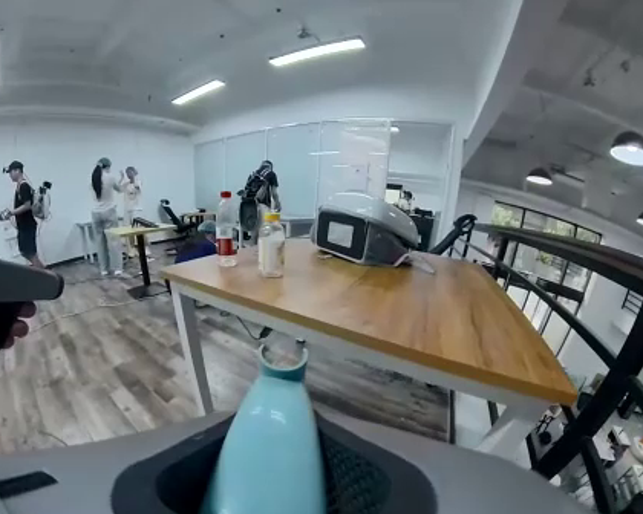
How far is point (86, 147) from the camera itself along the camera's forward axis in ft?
9.63

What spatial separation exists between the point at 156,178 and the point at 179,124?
131.3 centimetres

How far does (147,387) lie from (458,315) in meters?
1.44

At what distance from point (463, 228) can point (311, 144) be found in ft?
9.67

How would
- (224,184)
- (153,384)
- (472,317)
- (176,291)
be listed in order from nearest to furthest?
(472,317) < (176,291) < (153,384) < (224,184)

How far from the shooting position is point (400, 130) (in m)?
3.68

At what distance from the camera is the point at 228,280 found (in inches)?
21.96

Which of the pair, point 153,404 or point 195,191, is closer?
point 153,404

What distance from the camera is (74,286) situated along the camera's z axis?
1984mm

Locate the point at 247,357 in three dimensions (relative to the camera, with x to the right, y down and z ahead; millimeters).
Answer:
(-473, 646, 1342)

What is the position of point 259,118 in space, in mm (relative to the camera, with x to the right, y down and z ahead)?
(-1107, -2739, 4185)

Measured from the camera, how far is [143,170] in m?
4.07

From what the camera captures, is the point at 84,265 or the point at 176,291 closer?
the point at 176,291

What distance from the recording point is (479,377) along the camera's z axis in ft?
0.99

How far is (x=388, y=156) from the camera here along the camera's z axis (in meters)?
3.49

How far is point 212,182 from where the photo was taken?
4.87 metres

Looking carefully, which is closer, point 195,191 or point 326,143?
point 326,143

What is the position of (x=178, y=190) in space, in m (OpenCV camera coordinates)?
(-3.329, -1.716, 4.877)

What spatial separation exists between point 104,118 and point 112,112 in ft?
0.82

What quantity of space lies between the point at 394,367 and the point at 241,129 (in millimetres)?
5206

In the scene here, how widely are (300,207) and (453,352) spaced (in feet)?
12.99

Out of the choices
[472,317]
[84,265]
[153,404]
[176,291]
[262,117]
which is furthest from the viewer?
[262,117]

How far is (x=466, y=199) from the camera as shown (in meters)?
5.30
